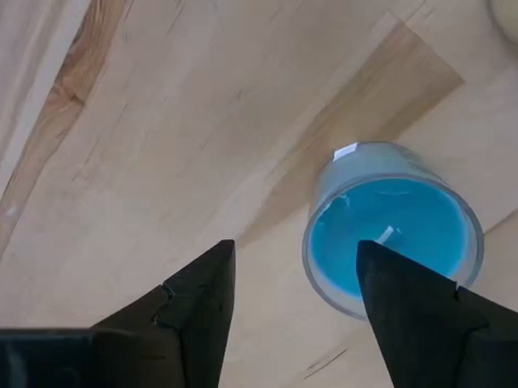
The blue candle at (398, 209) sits 3.4 cm from the gripper's fingertips.
